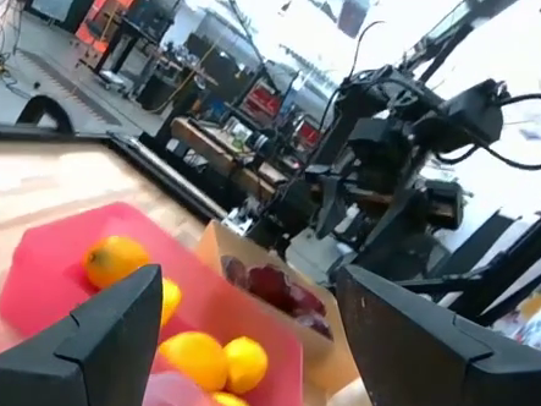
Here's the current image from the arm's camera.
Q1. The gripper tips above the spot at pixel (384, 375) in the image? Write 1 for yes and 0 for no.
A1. 1

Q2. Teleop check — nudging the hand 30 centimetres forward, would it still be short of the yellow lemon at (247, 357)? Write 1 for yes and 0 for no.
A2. 0

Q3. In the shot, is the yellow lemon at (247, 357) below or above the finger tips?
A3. below

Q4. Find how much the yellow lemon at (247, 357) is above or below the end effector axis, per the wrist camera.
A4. down by 20.4 centimetres

